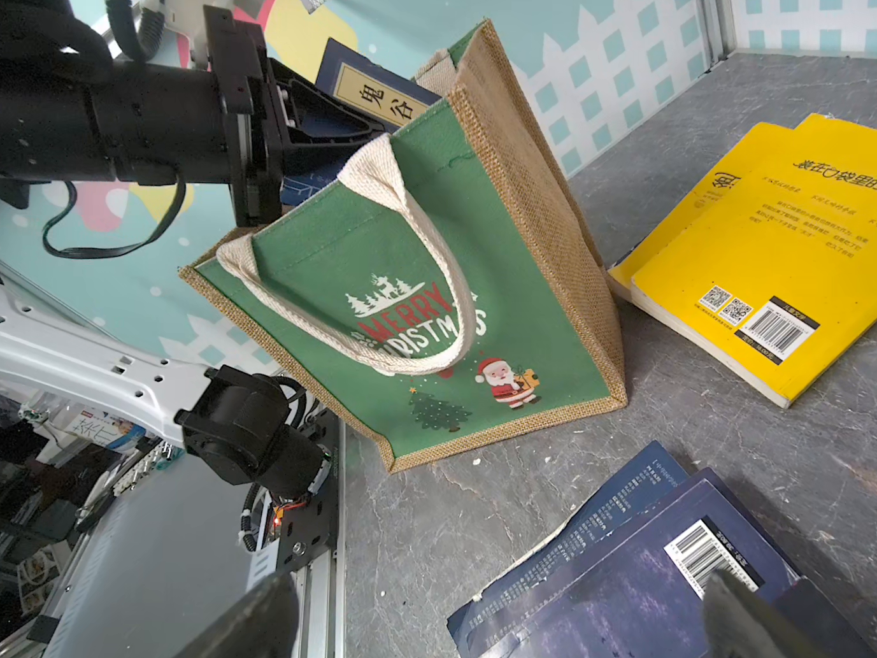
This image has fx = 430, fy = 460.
Check the distance from my fingertips to the yellow book at (x=776, y=279).
Options: 7.9 cm | 30.7 cm | 15.6 cm | 60.6 cm
30.7 cm
Are the gripper fingertips closer than 10 cm to the canvas bag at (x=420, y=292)?
Options: Yes | No
No
